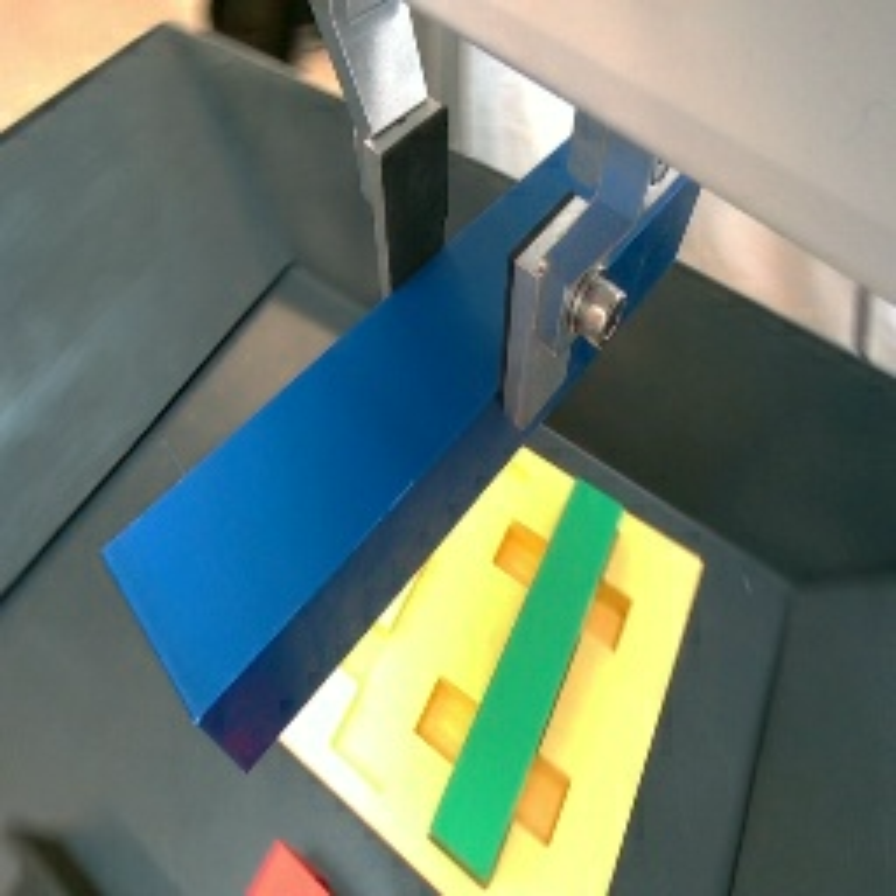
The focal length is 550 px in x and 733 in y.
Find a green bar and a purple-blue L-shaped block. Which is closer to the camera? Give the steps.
Green bar: pixel (474, 817), depth ~ 29.8 cm
Purple-blue L-shaped block: pixel (260, 572), depth ~ 12.0 cm
Comparison: 12.0 < 29.8
Closer to the camera: purple-blue L-shaped block
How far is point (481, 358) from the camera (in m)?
0.151
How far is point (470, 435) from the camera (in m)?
0.144
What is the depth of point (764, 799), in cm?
35.9
